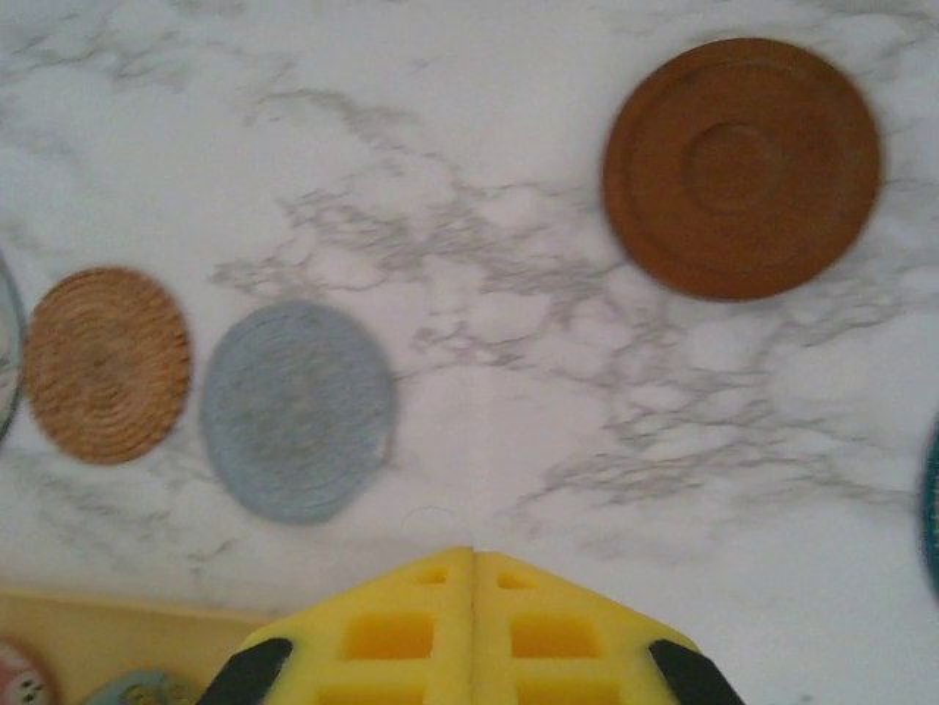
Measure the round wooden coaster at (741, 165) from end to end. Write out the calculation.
Physical size ≈ 10.7 cm
Opposite edges: (603, 168), (879, 168)
Apparent size = 879 - 603 = 276 px
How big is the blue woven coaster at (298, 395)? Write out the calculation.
Physical size ≈ 10.9 cm
Opposite edges: (279, 520), (315, 304)
Apparent size = sqrt((315 - 279)^2 + (520 - 304)^2) = 219 px
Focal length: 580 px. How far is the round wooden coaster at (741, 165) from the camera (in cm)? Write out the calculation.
Depth = focal length * physical size / apparent size = 580 * 10.7 / 276 = 22.5 cm
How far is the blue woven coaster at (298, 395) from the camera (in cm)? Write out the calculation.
Depth = focal length * physical size / apparent size = 580 * 10.9 / 219 = 28.9 cm
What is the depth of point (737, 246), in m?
0.239
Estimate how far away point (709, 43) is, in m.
0.250
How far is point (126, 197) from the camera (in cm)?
31.5
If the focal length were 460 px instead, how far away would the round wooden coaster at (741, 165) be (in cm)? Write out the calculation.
Depth = focal length * physical size / apparent size = 460 * 10.7 / 276 = 17.8 cm
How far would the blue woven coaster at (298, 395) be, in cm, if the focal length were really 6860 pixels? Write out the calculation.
Depth = focal length * physical size / apparent size = 6860 * 10.9 / 219 = 341.4 cm
